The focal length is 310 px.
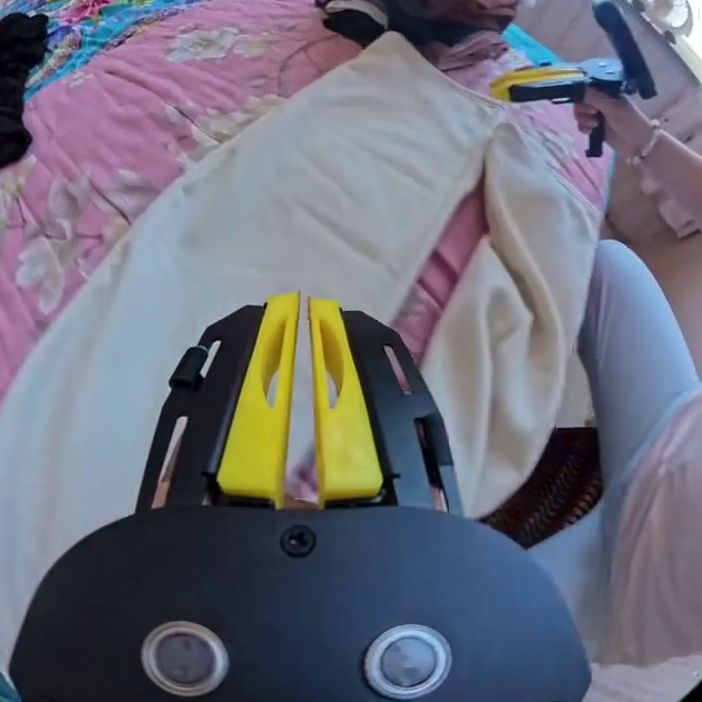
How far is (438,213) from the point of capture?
0.929 feet

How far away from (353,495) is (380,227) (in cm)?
25.5

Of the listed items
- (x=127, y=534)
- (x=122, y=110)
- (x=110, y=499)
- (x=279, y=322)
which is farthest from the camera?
(x=122, y=110)

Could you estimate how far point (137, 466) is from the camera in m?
0.195

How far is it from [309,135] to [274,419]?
32.7 centimetres

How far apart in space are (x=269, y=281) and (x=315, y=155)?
0.151 m

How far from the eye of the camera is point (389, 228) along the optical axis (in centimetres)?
27.6

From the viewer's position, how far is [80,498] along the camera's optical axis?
0.549 feet

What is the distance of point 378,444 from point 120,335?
0.230 metres

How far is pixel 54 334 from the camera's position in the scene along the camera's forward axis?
179mm

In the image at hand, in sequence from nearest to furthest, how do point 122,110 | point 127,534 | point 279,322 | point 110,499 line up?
point 127,534
point 279,322
point 110,499
point 122,110

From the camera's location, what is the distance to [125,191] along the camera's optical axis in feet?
0.790

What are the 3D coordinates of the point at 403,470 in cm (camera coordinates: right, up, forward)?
(1.2, -2.8, 7.0)

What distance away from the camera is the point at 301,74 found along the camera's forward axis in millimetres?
307

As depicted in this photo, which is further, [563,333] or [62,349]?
[563,333]

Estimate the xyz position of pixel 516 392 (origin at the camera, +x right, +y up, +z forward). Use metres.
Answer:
(0.162, -0.045, 0.289)

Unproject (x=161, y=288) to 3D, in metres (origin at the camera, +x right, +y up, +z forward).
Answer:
(-0.160, 0.049, 0.229)

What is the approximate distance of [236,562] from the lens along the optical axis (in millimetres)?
47

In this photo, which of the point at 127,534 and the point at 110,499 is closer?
the point at 127,534

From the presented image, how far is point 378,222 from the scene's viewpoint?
0.907 ft

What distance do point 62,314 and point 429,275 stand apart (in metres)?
0.334

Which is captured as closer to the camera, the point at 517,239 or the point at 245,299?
the point at 245,299

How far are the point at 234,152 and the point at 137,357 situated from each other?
22.4cm
